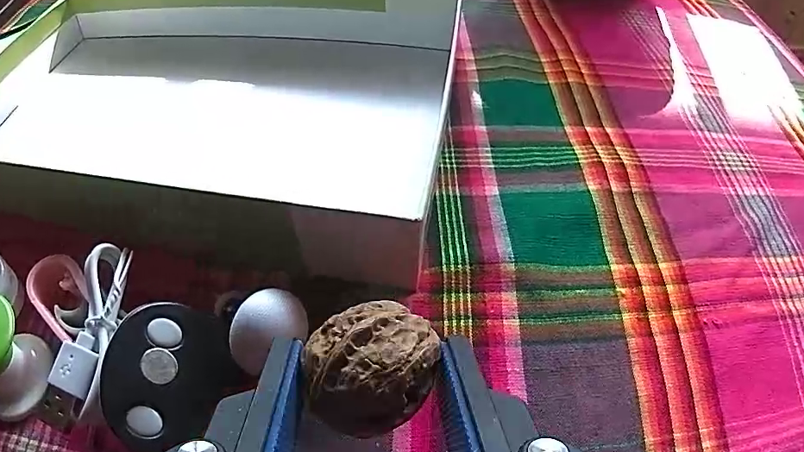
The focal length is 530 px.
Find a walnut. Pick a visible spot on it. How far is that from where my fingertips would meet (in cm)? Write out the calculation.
Where the fingertips would meet: at (369, 365), depth ≈ 12.9 cm
Walnut: at (370, 362), depth ≈ 10.4 cm
Forward = object depth - fingertip depth = 10.4 - 12.9 = -2.5 cm
Right of the fingertips ≈ 0.0 cm
Down from the fingertips ≈ -0.8 cm
Total distance = sqrt(forward^2 + right^2 + down^2) = sqrt((-2.5)^2 + 0.0^2 + (-0.8)^2) = 2.6 cm
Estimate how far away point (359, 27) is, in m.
0.263
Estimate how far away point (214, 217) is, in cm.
16.7
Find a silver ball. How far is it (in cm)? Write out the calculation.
Position in the image: (270, 316)
Edge pixels: (230, 352), (299, 300)
Size in pixels = sqrt((299 - 230)^2 + (352 - 300)^2) = 86 px
True size ≈ 2.5 cm
Depth = focal length * true size / size in pixels = 530 * 2.5 / 86 = 15.4 cm
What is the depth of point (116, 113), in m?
0.244
